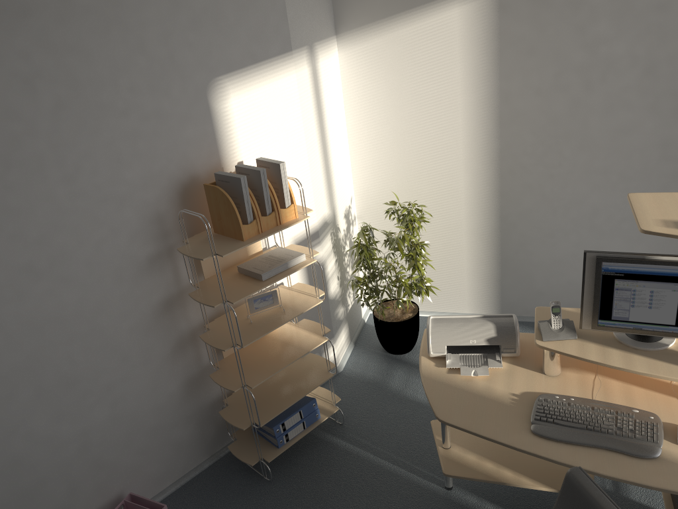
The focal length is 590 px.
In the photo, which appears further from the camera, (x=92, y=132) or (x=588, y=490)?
(x=92, y=132)

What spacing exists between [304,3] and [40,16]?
5.09ft

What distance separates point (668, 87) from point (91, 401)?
11.9 feet

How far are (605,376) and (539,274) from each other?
1.71 meters

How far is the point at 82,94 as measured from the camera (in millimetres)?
2502

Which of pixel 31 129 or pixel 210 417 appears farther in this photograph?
pixel 210 417

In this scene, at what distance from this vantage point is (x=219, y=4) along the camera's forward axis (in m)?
2.87

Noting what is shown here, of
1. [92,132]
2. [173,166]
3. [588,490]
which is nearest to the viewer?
[588,490]

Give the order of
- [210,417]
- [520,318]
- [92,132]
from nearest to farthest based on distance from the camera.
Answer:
[92,132], [210,417], [520,318]

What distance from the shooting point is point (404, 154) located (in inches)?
163

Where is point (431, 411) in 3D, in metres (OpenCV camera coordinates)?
(0.57, 0.96, 3.62)

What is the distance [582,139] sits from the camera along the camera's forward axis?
3754 mm

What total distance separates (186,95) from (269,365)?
145 centimetres

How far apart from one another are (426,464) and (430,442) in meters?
0.17

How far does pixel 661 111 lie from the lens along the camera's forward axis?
3.55m

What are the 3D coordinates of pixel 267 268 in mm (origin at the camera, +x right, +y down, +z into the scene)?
(-365, 70, 3014)

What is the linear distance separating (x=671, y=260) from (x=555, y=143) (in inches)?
65.7

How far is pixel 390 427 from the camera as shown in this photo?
3.53 meters

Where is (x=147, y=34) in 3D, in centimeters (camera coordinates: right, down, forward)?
(-86, -99, 265)

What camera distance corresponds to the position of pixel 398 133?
13.4 feet

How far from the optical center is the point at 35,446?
2680mm

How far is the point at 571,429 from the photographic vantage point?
2.30m

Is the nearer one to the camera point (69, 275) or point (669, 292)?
point (669, 292)
